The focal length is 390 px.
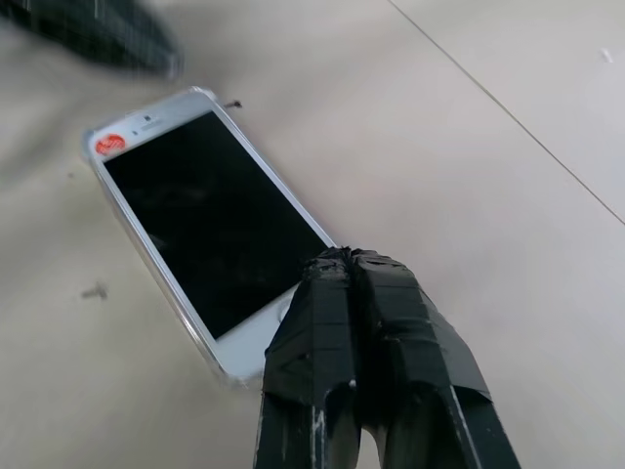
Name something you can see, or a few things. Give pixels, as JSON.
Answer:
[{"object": "white smartphone", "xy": [200, 220]}]

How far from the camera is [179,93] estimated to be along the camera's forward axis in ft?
0.564

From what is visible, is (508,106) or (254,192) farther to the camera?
(508,106)

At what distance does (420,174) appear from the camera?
0.168 meters

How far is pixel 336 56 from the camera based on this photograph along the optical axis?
0.194 m

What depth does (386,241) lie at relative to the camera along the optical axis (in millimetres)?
152

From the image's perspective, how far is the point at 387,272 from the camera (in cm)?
7.7

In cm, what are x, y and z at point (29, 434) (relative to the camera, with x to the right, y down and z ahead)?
(-8.6, 6.2, 11.7)

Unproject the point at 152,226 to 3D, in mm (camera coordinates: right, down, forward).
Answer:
(-59, -3, 146)

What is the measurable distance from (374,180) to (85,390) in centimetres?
13.1

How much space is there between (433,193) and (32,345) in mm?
160

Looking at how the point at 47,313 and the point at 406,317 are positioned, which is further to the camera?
the point at 47,313

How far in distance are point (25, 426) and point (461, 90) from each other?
22.4cm

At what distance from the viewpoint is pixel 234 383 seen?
0.127m

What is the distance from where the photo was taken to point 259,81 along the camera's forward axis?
7.09 inches

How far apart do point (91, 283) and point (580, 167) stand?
0.216m

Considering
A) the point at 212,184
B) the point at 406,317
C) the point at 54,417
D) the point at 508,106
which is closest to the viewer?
the point at 406,317

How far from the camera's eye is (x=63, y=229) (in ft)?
0.479
